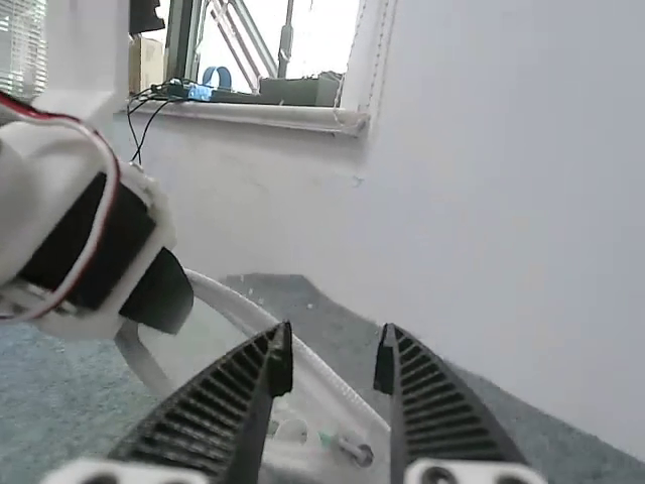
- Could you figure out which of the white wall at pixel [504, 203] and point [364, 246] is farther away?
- My answer is point [364, 246].
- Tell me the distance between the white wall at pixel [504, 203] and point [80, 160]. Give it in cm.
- Roughly 45.8cm.
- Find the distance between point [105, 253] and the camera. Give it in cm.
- Approximately 11.0cm.
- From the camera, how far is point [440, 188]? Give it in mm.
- I'd estimate 550mm.
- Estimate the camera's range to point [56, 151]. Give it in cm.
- Close to 10.5cm.
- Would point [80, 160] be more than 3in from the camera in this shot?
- Yes.
